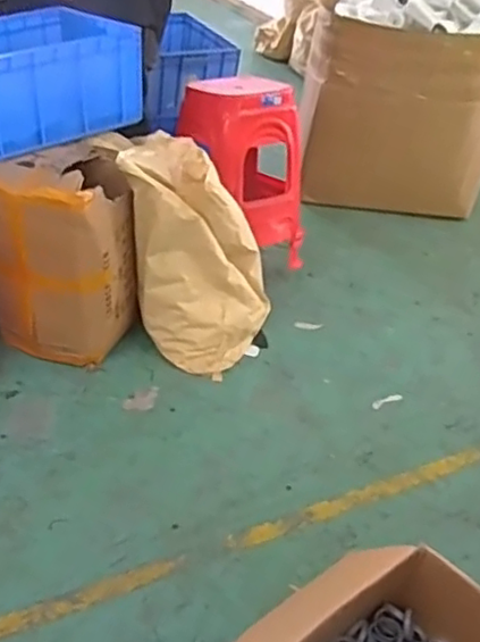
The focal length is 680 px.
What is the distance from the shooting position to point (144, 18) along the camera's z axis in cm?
197.7

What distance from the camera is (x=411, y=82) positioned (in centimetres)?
248.8

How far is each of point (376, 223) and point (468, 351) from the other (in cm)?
77.7

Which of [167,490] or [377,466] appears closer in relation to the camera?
[167,490]

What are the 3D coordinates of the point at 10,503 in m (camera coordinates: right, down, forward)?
(-0.521, 0.416, 1.457)

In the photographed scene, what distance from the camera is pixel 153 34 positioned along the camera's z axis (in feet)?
6.62

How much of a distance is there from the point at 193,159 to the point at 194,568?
100.0 centimetres

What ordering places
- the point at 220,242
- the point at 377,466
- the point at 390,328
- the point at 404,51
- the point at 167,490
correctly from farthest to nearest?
the point at 404,51
the point at 390,328
the point at 220,242
the point at 377,466
the point at 167,490

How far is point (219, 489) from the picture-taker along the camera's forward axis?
61.76 inches

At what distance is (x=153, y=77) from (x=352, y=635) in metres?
2.05

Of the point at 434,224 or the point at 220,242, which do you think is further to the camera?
the point at 434,224

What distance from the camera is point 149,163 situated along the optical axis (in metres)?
1.74

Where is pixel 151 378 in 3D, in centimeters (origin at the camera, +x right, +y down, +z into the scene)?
(-24.6, 16.3, 184.7)

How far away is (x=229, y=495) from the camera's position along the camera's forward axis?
5.112 ft

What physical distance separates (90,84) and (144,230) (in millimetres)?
383

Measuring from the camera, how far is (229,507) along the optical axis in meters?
1.53

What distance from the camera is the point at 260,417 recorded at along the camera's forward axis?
1797 mm

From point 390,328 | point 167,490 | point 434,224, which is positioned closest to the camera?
point 167,490

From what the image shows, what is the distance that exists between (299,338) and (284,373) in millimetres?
156

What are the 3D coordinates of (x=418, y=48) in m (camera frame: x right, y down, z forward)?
(0.565, -0.867, 2.427)

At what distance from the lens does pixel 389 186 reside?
8.850 feet

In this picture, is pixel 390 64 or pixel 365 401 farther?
pixel 390 64

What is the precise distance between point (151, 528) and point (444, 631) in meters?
0.62
